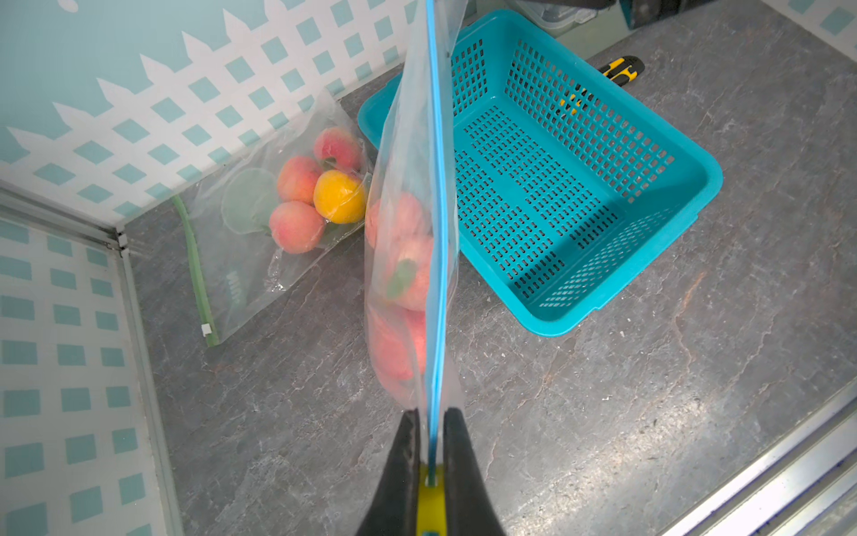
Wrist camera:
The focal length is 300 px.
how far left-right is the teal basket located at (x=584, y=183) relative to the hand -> From here, 22.0 cm right.
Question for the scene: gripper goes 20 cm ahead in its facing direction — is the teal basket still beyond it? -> Yes
